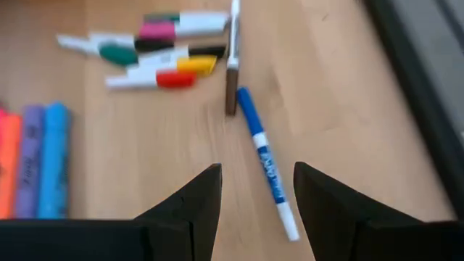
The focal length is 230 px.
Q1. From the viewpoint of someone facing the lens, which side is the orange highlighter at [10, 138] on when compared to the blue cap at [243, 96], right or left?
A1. right

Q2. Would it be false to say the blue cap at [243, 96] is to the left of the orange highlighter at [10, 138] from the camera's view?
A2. yes

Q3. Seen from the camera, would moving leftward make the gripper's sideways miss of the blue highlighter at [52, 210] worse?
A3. no

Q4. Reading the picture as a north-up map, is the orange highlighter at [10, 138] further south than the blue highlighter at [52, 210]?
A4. no

